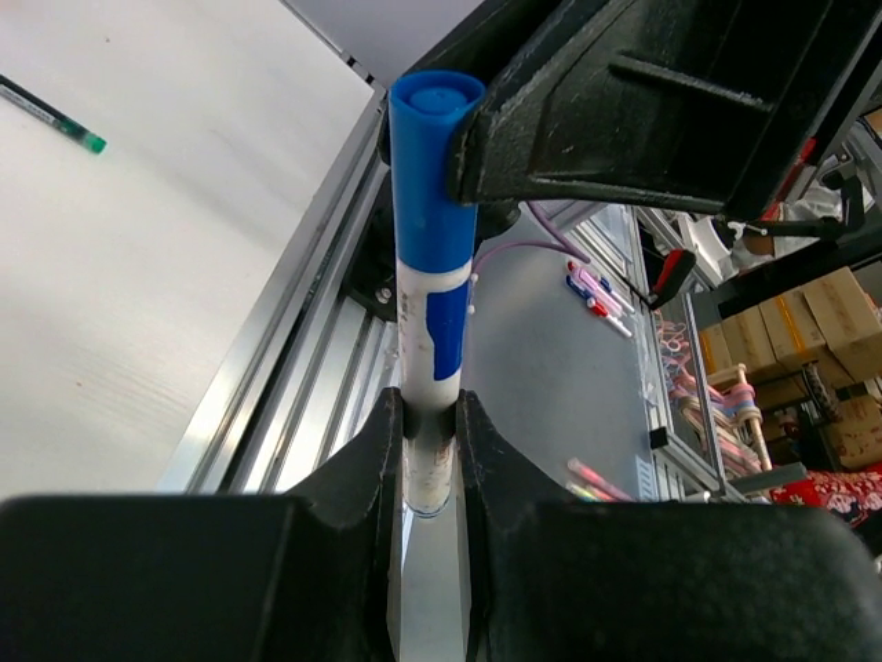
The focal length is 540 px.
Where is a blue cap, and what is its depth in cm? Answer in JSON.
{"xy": [430, 102], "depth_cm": 8.1}
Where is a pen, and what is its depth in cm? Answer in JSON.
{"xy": [35, 106], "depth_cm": 33.0}
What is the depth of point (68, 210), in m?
0.321
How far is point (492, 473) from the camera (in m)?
0.088
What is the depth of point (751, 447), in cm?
219.1
